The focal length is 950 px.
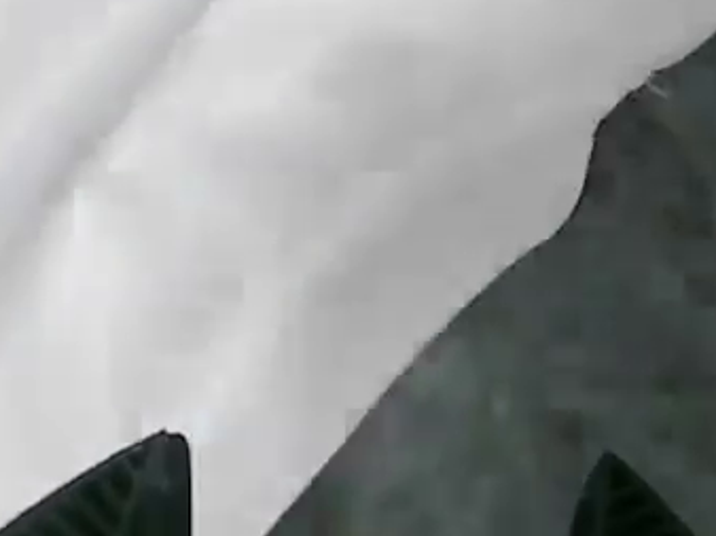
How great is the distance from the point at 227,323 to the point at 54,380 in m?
0.035

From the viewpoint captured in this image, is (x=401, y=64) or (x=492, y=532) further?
(x=492, y=532)

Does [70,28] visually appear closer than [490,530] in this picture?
Yes

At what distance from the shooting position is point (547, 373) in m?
0.191

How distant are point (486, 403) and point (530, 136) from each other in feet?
0.171

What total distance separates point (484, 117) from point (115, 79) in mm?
66

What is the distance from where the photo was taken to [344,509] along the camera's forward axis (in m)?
0.192

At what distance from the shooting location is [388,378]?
0.187m

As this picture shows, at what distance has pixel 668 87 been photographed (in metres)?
0.181

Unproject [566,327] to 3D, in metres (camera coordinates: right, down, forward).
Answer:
(0.040, 0.012, 0.189)

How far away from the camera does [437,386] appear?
18.9cm

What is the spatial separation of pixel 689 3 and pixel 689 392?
0.074 m

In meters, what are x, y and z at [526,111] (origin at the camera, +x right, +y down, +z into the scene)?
(0.030, -0.028, 0.178)

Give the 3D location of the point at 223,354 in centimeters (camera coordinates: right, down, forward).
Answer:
(-2.6, 1.7, 18.1)

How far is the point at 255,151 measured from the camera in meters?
0.173

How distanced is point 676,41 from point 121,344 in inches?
4.52

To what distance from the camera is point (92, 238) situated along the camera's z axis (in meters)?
0.172

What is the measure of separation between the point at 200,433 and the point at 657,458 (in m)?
0.092

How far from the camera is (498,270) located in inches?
7.27

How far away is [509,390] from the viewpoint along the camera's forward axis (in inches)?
7.51
